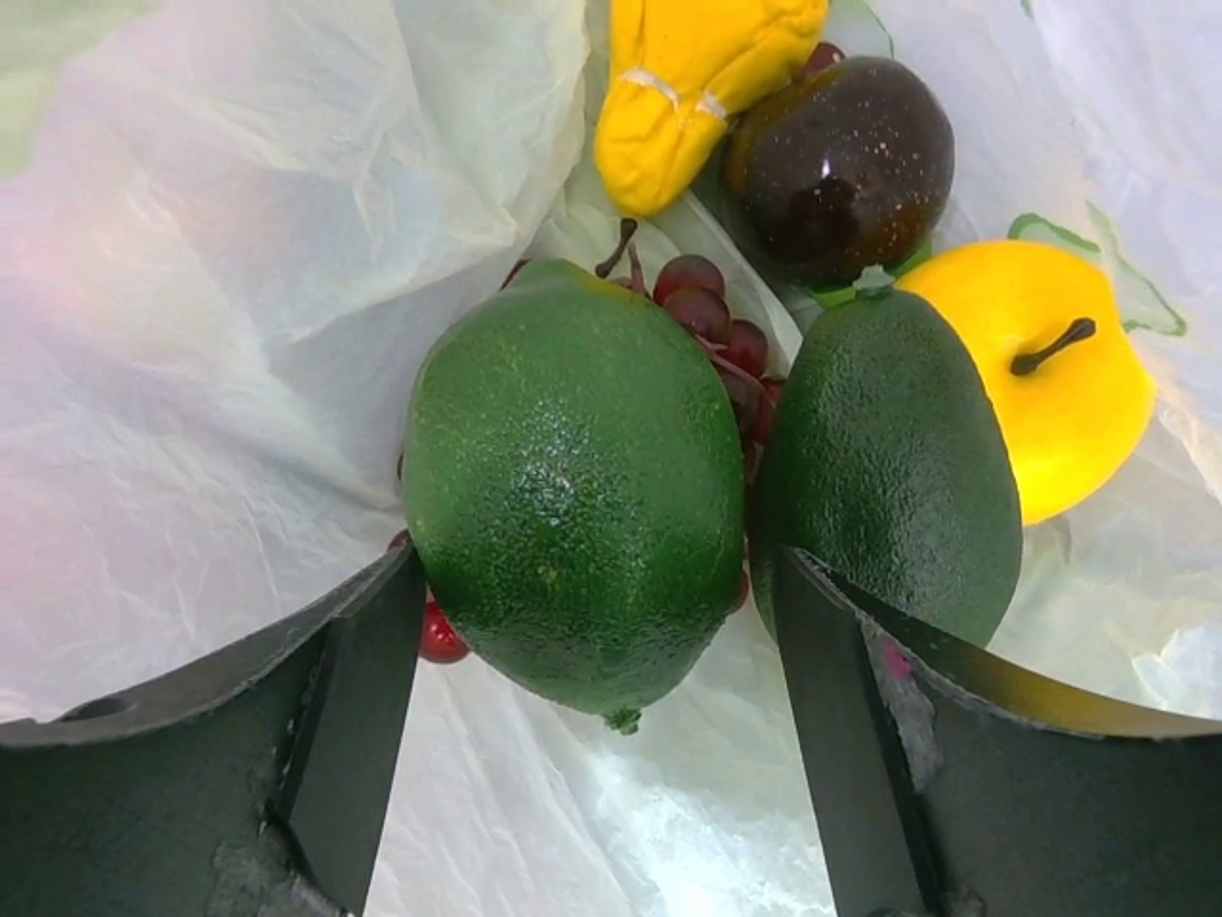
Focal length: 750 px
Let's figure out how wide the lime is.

about 74mm

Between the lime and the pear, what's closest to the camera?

the lime

